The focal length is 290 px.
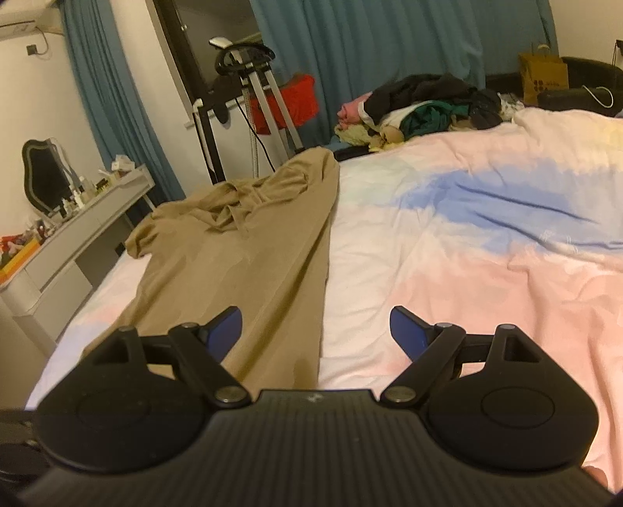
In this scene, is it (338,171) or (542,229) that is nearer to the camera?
(542,229)

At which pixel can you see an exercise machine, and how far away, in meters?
(249,90), 1.027 meters

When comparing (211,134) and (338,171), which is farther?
(211,134)

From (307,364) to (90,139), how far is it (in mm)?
2128

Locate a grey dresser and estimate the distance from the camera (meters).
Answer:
[74, 242], 0.972 meters

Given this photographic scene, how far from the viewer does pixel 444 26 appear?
1047 millimetres

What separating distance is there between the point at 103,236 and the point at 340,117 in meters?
1.60

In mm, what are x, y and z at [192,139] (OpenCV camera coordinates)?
(-786, -653, 1638)

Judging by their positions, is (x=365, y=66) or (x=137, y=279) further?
(x=365, y=66)

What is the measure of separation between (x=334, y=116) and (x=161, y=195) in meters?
1.22

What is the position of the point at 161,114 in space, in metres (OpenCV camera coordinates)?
(-0.991, -0.827, 1.537)

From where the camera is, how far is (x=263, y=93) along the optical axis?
963mm

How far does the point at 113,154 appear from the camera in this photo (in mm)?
1541

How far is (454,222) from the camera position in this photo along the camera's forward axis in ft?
1.10

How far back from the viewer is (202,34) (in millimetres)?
1377

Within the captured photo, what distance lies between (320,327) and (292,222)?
21.4 cm

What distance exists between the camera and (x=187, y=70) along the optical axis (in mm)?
1492

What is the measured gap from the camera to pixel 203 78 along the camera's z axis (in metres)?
1.54

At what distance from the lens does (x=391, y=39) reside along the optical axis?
1.18 m
